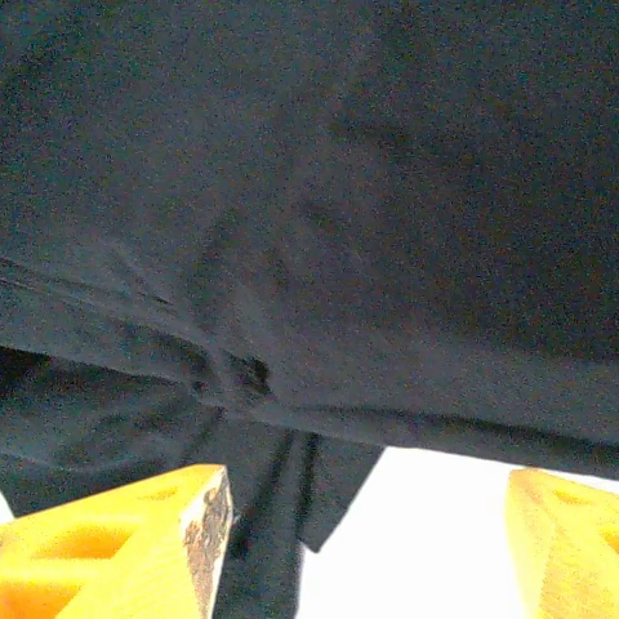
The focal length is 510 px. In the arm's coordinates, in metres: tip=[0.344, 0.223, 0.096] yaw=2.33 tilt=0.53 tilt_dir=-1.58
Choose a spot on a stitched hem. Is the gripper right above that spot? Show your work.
Stitched hem: at (530, 436)
Going straight down, the gripper lands at: (442, 407)
Error right in the picture ≈ 0.024 m
Error up in the picture ≈ -0.009 m
Picture right, in the arm's axes = (cos(yaw), sin(yaw)) = (cos(2.33), sin(2.33)) = (-0.688, 0.725)
Picture up, in the arm's axes = (-sin(yaw), cos(yaw)) = (-0.725, -0.688)
Move = error right * picture right + error up * picture up = 0.024 * (-0.688, 0.725) + (-0.009) * (-0.725, -0.688) = (-0.010, 0.024) m
Goal = tip + move = (0.344, 0.223) + (-0.010, 0.024) = (0.334, 0.247) m
Distance to move = sqrt((-0.010)^2 + 0.024^2) = 0.026 m
Lined up (within 0.02 m)? 0.026 >= 0.02, so no
